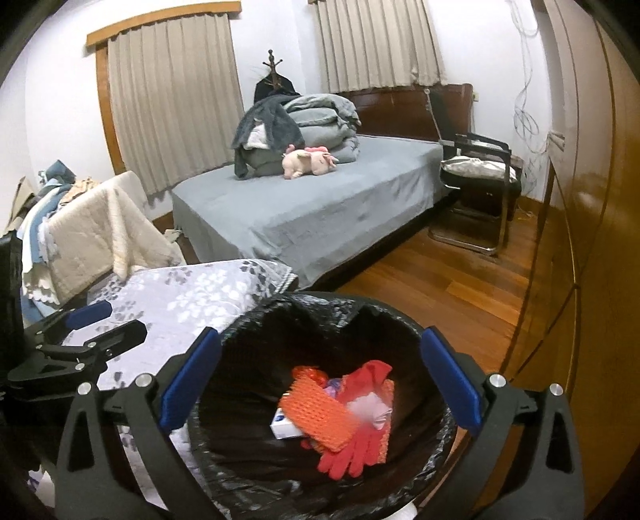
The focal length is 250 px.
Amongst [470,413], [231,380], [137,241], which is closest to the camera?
[470,413]

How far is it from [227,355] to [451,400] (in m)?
0.314

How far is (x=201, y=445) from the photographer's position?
0.625 feet

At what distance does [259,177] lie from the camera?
1.559m

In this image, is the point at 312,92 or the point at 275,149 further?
the point at 312,92

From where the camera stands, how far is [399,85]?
1822 mm

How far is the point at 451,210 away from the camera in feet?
5.554

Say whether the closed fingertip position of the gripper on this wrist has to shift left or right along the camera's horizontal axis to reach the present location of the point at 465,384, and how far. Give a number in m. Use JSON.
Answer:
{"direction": "right", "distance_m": 0.054}

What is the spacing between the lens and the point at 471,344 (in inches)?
31.09

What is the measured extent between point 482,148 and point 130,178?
2.333 m

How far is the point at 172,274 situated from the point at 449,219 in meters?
1.700

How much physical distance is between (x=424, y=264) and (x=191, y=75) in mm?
2851

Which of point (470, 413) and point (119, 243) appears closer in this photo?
point (470, 413)

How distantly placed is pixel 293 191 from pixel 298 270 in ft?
1.229

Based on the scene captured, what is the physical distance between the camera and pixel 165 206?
2.299m

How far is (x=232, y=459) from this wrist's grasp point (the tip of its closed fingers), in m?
0.219

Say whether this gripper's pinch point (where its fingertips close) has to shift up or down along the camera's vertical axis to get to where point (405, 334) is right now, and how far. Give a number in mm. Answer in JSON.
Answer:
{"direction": "down", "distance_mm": 66}

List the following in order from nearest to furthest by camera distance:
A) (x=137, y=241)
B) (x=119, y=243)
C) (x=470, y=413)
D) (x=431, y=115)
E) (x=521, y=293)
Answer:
(x=470, y=413)
(x=119, y=243)
(x=137, y=241)
(x=521, y=293)
(x=431, y=115)

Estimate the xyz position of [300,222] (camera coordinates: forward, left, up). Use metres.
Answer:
(0.902, 0.076, 0.150)

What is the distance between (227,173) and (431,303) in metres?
1.740

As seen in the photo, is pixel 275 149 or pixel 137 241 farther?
pixel 275 149

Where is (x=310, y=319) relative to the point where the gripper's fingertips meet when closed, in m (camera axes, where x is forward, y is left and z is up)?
(0.240, 0.017, -0.051)

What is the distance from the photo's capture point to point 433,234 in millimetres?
1447

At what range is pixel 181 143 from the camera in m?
2.086

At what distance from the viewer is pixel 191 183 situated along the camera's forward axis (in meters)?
1.767

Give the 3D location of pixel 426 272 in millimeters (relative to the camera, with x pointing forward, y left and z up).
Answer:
(1187, -542, -51)

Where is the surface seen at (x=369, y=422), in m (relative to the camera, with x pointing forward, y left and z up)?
(0.283, -0.067, -0.220)
